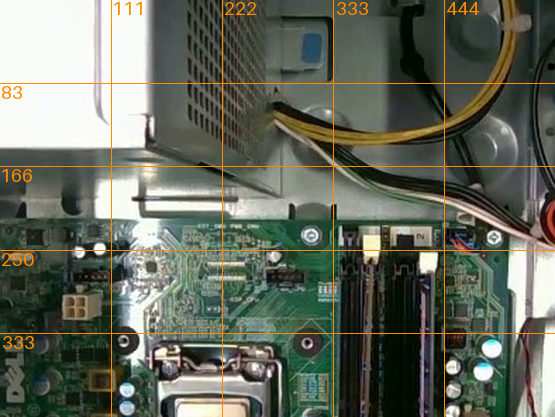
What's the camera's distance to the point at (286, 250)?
approx. 0.224 m

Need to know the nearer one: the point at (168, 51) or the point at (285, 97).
the point at (168, 51)

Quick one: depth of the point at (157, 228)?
approx. 0.232 m

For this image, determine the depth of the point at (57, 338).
approx. 0.234 m

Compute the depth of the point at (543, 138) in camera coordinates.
approx. 0.217 m

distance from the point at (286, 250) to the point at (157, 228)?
approx. 0.053 m

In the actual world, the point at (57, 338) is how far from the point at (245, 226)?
approx. 0.090 m

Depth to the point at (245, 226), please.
approx. 0.227 m

